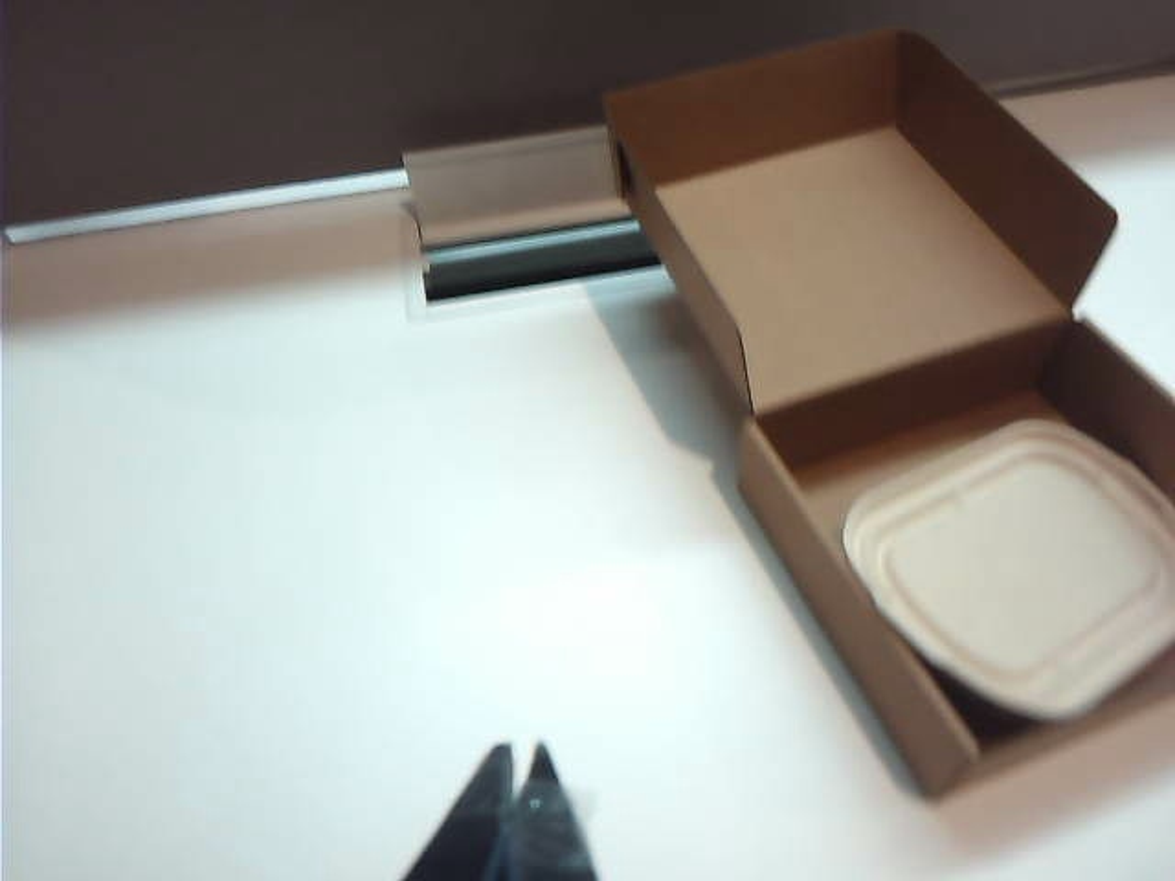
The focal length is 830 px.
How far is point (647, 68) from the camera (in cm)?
61.5
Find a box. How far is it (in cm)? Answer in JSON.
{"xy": [878, 252], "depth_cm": 51.2}
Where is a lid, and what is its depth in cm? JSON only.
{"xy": [838, 191], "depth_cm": 54.4}
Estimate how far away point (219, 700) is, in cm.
41.2
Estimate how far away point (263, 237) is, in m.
0.643
